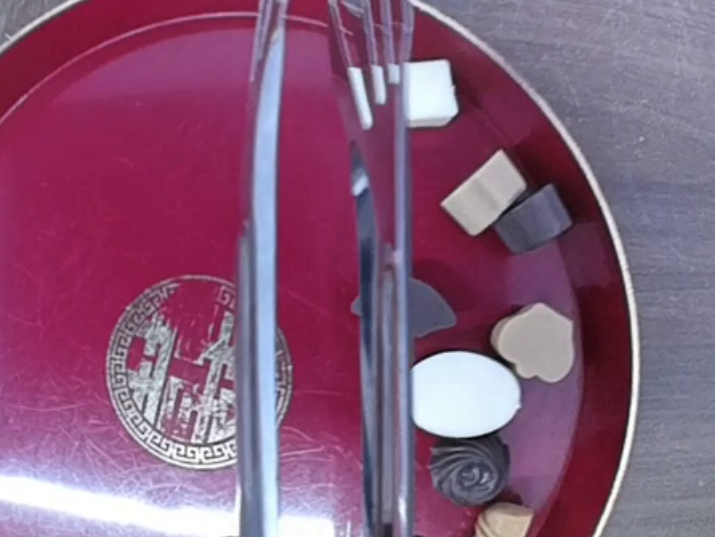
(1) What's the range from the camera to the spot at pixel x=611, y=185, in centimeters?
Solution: 19.4cm.
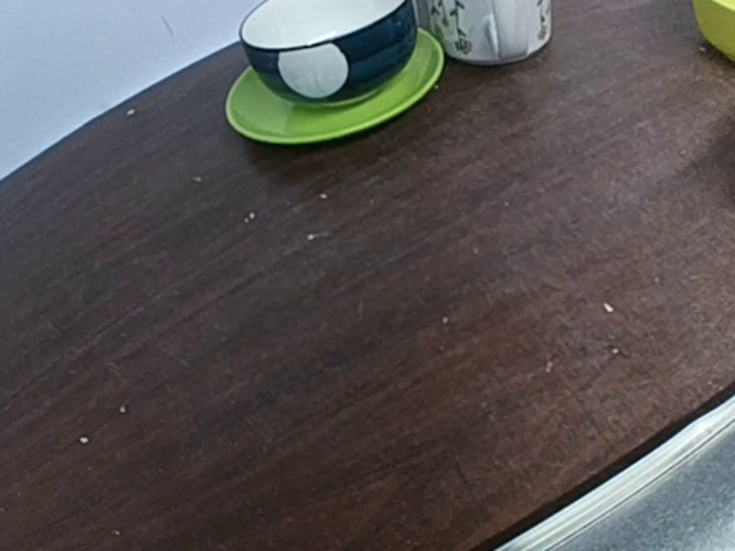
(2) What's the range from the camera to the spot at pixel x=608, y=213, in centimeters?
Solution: 25.4cm.
